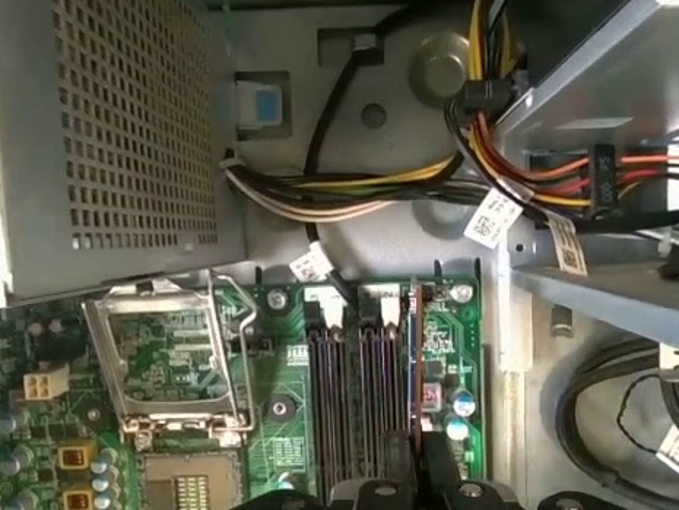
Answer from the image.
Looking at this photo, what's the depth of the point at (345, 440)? approx. 222 mm
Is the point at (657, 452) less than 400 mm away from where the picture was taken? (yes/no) yes
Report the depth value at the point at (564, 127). approx. 167 mm
